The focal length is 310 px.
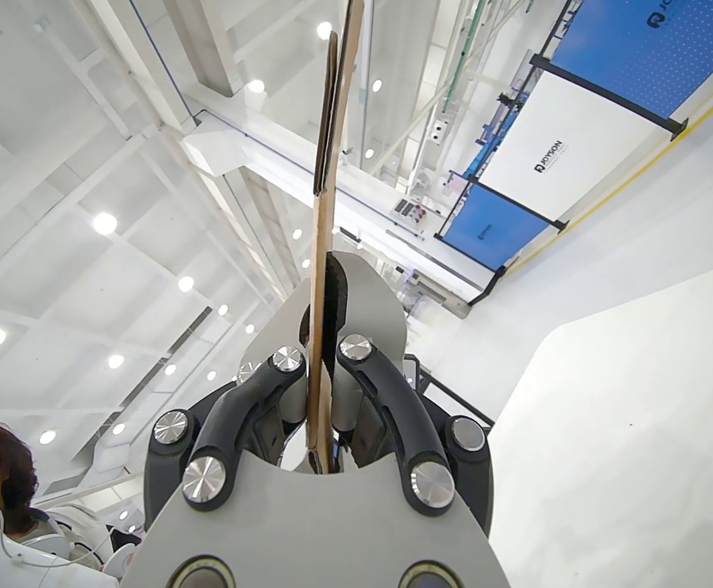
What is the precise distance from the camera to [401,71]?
475.7 cm

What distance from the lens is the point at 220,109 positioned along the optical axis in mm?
2733

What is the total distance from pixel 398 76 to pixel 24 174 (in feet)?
16.42

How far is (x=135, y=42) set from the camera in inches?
74.66

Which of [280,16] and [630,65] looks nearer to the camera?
[630,65]

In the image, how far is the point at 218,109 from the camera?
8.942 ft

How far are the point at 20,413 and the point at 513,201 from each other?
5747 millimetres

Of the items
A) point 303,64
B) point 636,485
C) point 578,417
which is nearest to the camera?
point 636,485

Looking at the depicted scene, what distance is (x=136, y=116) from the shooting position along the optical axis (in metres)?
2.55

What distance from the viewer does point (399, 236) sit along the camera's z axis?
13.561 feet

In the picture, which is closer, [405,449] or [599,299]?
[405,449]

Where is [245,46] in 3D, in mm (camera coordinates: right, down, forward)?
(-1146, -2513, 2826)

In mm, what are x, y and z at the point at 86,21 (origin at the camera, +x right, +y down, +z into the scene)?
(-1984, -1996, 1828)

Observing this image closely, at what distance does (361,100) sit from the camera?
4.27m

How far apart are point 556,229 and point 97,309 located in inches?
202.28

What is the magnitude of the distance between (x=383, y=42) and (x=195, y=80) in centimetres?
279.9

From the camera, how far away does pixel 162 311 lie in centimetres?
403.1

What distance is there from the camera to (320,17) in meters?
3.38

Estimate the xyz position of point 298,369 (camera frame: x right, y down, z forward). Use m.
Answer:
(-0.017, 0.021, 0.087)

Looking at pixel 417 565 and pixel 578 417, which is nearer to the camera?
pixel 417 565

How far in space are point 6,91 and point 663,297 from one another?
3427 mm

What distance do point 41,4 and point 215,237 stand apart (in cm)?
285.1

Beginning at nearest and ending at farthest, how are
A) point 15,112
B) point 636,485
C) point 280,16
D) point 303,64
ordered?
point 636,485 < point 15,112 < point 280,16 < point 303,64
